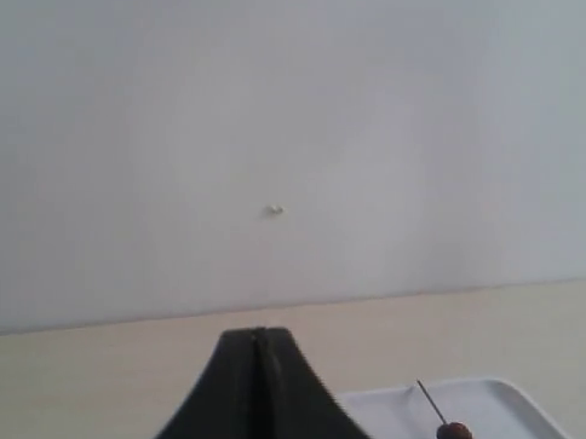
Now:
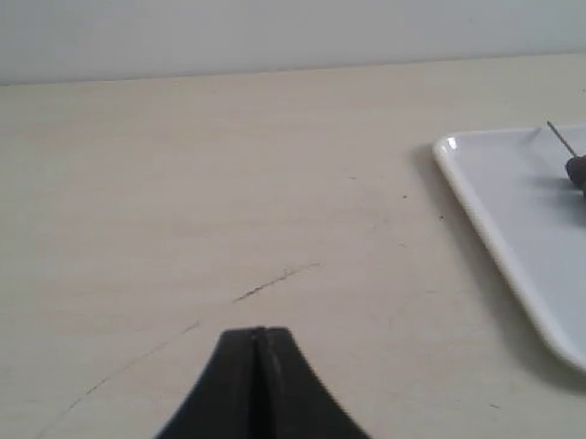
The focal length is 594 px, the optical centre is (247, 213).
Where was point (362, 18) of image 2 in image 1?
[252, 271]
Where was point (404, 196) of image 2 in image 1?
out of view
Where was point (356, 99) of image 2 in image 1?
hidden
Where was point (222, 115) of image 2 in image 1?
[120, 375]
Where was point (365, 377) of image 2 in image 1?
out of view
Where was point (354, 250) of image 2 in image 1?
out of view
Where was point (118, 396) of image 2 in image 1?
out of view
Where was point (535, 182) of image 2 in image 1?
out of view
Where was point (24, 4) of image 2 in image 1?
out of view
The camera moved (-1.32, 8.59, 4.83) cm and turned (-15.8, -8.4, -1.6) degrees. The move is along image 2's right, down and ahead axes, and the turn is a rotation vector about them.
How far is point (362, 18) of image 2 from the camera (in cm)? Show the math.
Same point in image 1: (252, 271)
Lens distortion: small
Corrected for the turn = (252, 271) rotated by (15.8, 8.4, 1.6) degrees = (342, 107)
Disparity in y = 107 - 18 = 89 px
Pixels from centre = 107 - 213 = -106 px
Depth = (focal length · move down - pixels from centre · move ahead) / disparity = (594 · 8.59 - (-106) · 4.83) / 89 = (5102.46 - (-511.98)) / 89 = 5614.44 / 89 = 63.1 cm
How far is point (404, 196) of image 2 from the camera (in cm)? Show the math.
Same point in image 1: out of view, so can't triangulate
Depth by eye ≈ 46.0 cm
